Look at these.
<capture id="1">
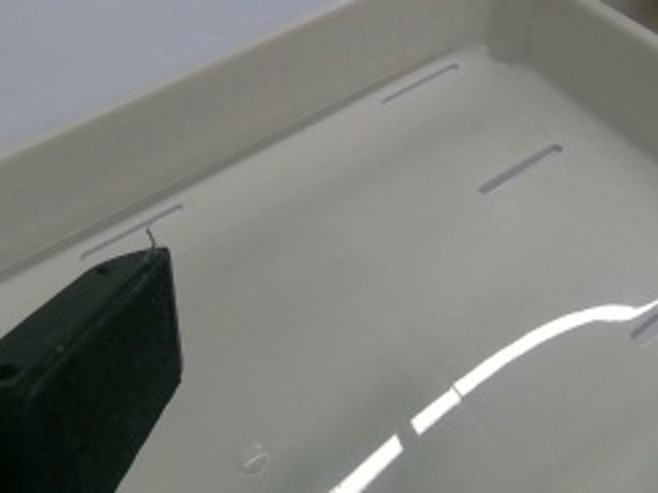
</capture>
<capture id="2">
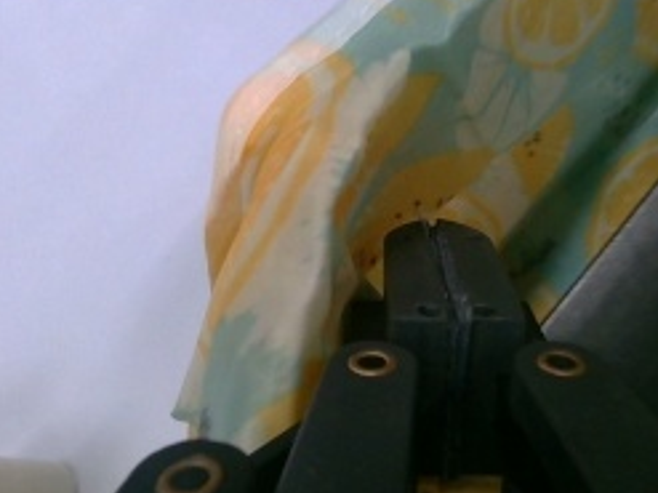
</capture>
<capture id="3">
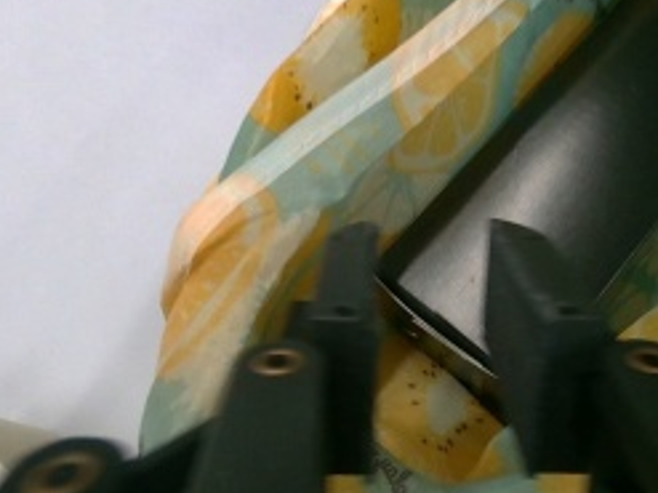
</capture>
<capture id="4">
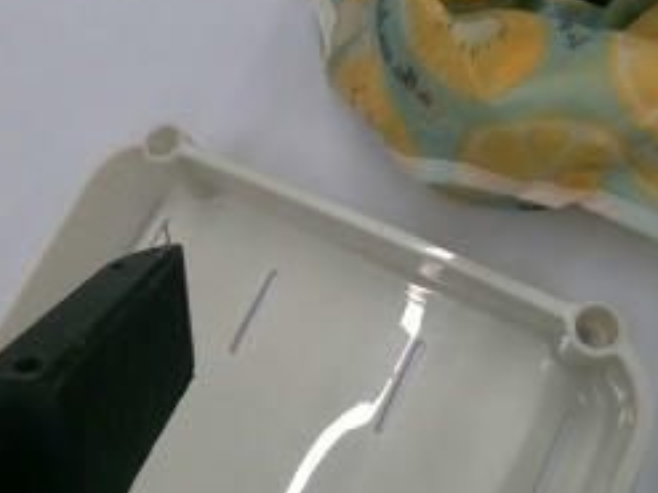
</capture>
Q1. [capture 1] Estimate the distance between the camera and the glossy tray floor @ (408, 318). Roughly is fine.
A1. 6 in.

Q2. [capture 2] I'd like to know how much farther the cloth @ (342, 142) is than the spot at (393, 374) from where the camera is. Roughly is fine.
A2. Roughly 1 in.

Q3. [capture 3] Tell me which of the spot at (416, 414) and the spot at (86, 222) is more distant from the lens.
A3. The spot at (86, 222) lies farther out.

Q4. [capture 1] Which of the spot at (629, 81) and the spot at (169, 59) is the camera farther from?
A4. Farther: the spot at (169, 59)

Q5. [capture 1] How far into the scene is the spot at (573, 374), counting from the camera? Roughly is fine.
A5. Roughly 6 in from the viewpoint.

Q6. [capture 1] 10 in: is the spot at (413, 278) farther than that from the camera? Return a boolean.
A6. false

